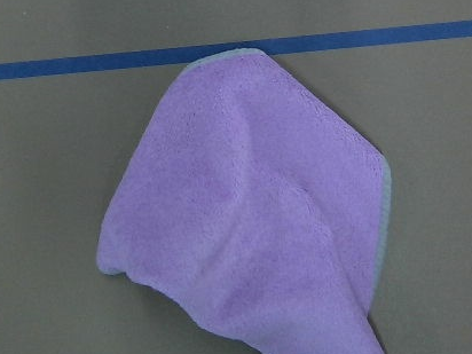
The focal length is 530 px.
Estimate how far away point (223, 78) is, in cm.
31.4
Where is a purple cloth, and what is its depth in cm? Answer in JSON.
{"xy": [248, 212], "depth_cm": 32.0}
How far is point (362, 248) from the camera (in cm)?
33.0
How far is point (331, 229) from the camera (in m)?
0.326
